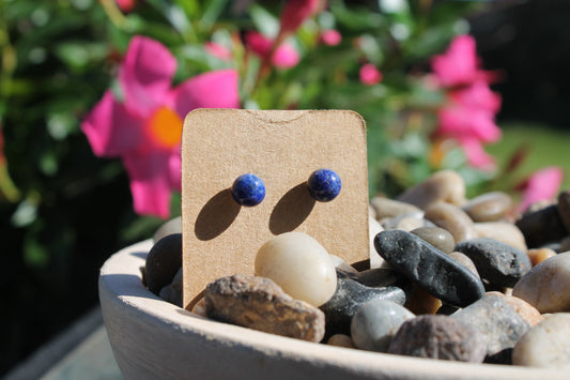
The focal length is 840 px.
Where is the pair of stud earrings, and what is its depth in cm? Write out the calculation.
Pixel: (314, 184)
Endpoints: (231, 191), (341, 184)
Size in the image = sqrt((341 - 231)^2 + (191 - 184)^2) = 110 px
Real size ≈ 2.2 cm
Distance = focal length * real size / size in the image = 840 * 2.2 / 110 = 16.8 cm
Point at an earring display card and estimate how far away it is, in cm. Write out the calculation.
Pixel: (282, 182)
Endpoints: (182, 221), (364, 150)
Size in the image = sqrt((364 - 182)^2 + (221 - 150)^2) = 195 px
Real size ≈ 4.1 cm
Distance = focal length * real size / size in the image = 840 * 4.1 / 195 = 17.7 cm
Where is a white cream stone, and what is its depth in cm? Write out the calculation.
Pixel: (298, 267)
Endpoints: (263, 244), (335, 290)
Size in the image = sqrt((335 - 263)^2 + (290 - 244)^2) = 85 px
Real size ≈ 1.6 cm
Distance = focal length * real size / size in the image = 840 * 1.6 / 85 = 15.8 cm
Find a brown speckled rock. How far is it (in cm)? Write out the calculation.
Pixel: (262, 307)
Endpoints: (205, 289), (324, 328)
Size in the image = sqrt((324 - 205)^2 + (328 - 289)^2) = 125 px
Real size ≈ 2.2 cm
Distance = focal length * real size / size in the image = 840 * 2.2 / 125 = 14.8 cm
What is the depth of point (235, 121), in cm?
17.6
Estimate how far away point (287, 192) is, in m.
0.178
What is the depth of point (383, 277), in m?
0.169
